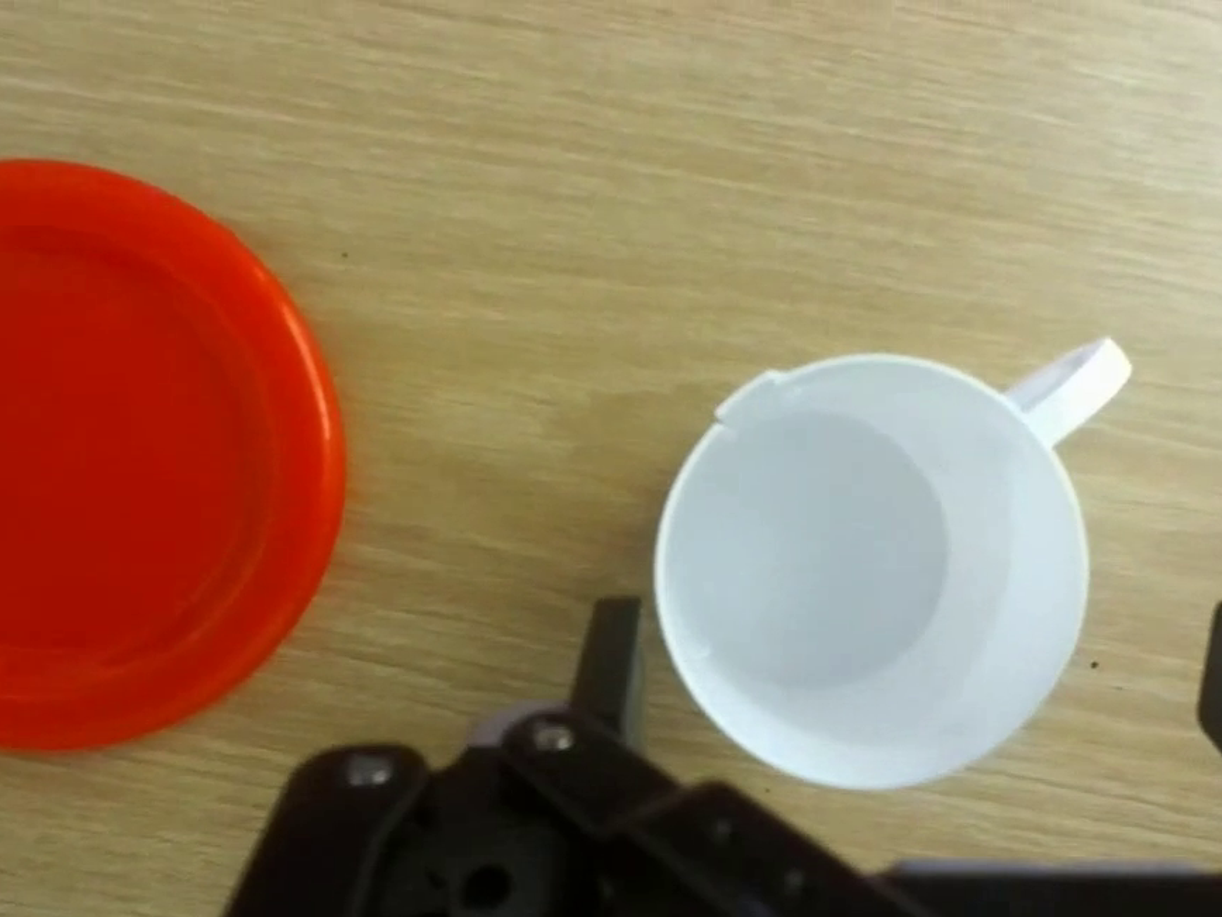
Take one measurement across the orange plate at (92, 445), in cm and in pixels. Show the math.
Actual size ≈ 13.5 cm
Opposite edges: (90, 168), (90, 745)
Size in pixels = 745 - 168 = 577 px
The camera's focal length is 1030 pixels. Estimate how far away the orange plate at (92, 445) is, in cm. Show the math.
Distance from the camera = focal length · actual size / size in pixels = 1030 · 13.5 / 577 = 24.1 cm
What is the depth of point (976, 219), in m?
0.262
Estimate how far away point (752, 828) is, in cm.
9.2
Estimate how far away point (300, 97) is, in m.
0.252
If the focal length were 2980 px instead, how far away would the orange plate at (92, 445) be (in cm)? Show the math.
Distance from the camera = focal length · actual size / size in pixels = 2980 · 13.5 / 577 = 69.7 cm
